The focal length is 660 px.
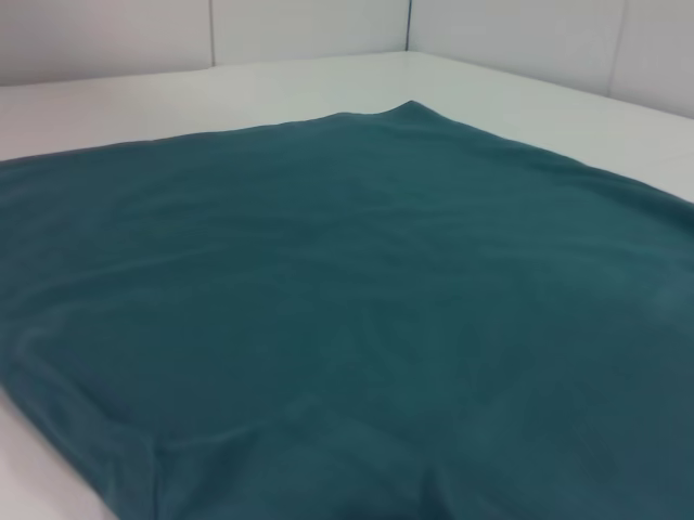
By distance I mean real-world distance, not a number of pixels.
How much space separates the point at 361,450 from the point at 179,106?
584 millimetres

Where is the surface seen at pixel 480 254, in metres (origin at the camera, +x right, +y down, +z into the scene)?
(0.093, -0.007, 0.436)

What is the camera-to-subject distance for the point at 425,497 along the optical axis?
241 mm

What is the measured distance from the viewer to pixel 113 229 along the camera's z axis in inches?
17.55

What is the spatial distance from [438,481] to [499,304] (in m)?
0.149

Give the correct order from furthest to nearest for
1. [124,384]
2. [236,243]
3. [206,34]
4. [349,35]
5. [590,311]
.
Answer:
[349,35], [206,34], [236,243], [590,311], [124,384]

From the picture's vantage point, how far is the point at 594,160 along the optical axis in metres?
0.639

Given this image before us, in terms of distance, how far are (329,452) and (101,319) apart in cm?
15.4

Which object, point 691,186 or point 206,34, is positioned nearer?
point 691,186

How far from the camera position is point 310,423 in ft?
0.904

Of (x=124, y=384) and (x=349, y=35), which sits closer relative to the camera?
(x=124, y=384)

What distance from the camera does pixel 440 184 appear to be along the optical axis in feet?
1.827

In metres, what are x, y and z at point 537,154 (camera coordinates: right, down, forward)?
(0.186, -0.104, 0.625)

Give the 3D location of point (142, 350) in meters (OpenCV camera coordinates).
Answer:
(-0.095, 0.042, 0.321)

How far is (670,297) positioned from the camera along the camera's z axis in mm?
393

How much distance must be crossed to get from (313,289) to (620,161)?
0.401 meters

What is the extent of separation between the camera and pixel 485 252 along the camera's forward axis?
0.438m

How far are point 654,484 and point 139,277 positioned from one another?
0.283m

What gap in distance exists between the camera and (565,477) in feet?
0.842

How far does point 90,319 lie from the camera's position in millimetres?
345

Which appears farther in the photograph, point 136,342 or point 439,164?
point 439,164

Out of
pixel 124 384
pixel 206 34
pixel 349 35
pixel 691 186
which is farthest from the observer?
pixel 349 35

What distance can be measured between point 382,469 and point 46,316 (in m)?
0.198
